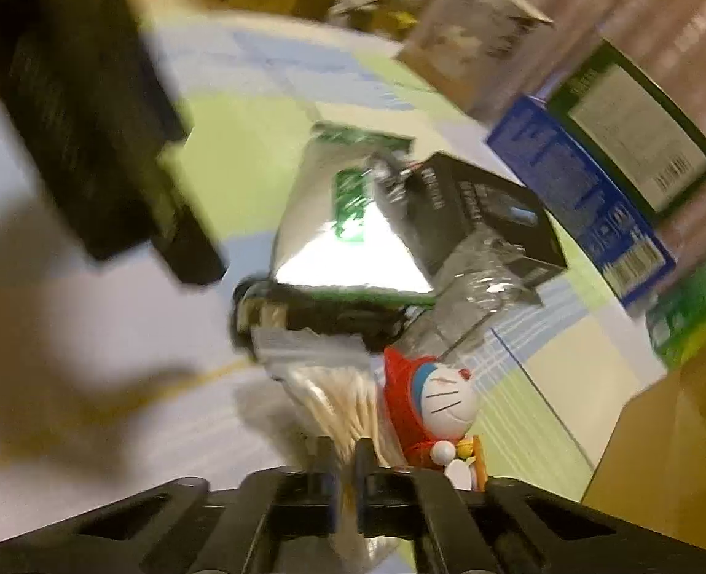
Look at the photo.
1. Where along the depth axis is the point at (545,59), counting from the camera?
a: 588 mm
b: 1269 mm
a
2. Estimate, in the real 3D scene, the distance from the point at (422,441) to the point at (671,486).
a: 18 mm
b: 70 mm
c: 35 mm
d: 139 mm
d
3. Who's farther from the camera here, the point at (671,239) or the point at (49,316)?
a: the point at (49,316)
b: the point at (671,239)
b
